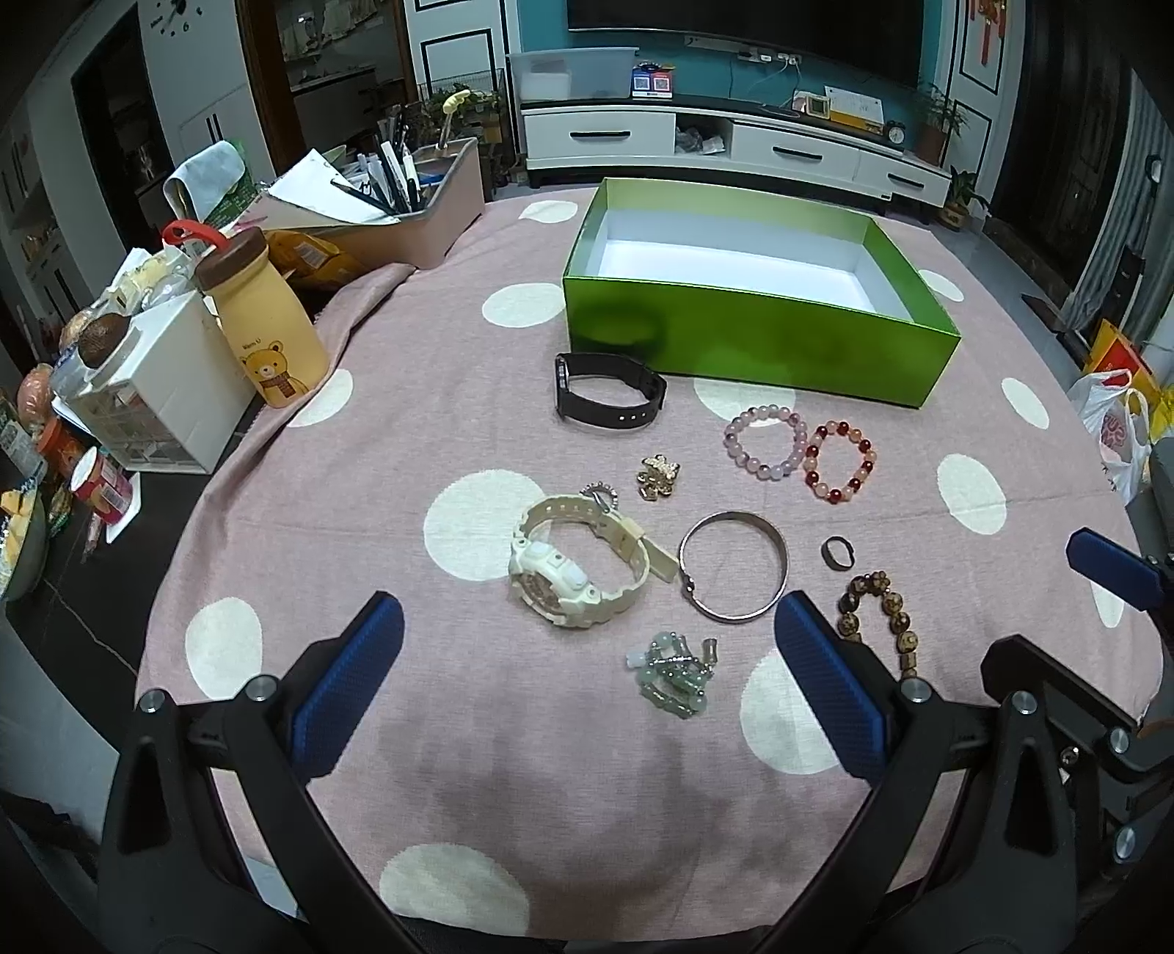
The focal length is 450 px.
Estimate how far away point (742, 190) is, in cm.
35.1
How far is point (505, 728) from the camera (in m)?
0.176
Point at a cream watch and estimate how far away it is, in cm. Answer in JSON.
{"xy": [552, 584], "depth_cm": 18.2}
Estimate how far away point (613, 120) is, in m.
1.375
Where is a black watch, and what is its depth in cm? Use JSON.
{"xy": [637, 376], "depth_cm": 28.9}
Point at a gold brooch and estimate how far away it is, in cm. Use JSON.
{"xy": [654, 481], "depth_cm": 24.2}
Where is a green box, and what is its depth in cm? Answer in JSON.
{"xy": [792, 312], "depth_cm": 24.1}
